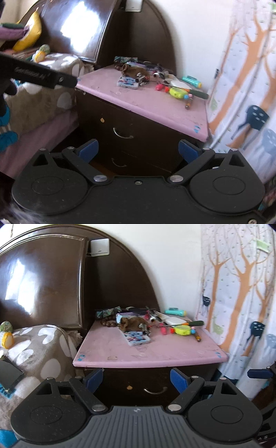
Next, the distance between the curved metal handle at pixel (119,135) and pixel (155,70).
About 30.6 centimeters.
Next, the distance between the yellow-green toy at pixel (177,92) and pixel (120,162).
About 36.8 centimeters.
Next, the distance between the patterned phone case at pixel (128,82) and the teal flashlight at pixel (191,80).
About 34.0 centimeters.
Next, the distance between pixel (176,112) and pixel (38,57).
About 65.8 centimeters.
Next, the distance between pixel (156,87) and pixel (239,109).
About 28.8 centimeters.
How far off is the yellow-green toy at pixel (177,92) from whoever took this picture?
41.0 centimeters, roughly.
